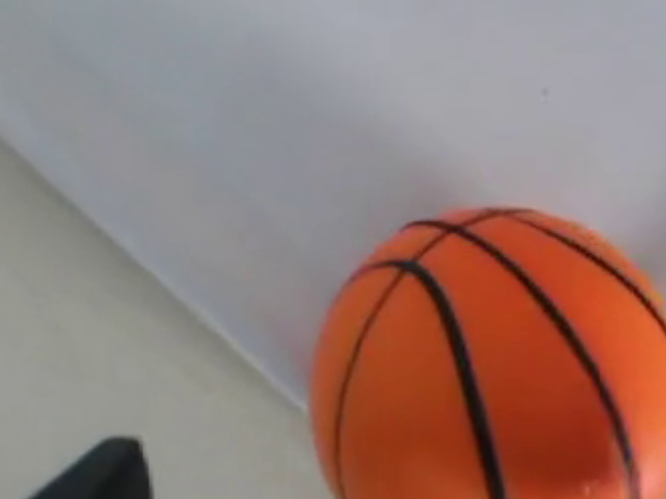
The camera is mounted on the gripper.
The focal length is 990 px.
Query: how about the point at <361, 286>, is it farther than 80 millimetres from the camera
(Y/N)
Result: Y
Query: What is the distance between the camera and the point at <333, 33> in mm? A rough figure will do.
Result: 190
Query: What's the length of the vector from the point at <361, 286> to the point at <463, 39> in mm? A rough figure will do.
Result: 63
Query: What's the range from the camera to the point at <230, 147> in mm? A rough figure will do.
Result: 194
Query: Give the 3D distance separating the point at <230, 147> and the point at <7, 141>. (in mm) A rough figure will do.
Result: 45
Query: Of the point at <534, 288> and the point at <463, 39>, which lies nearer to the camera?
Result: point at <534, 288>
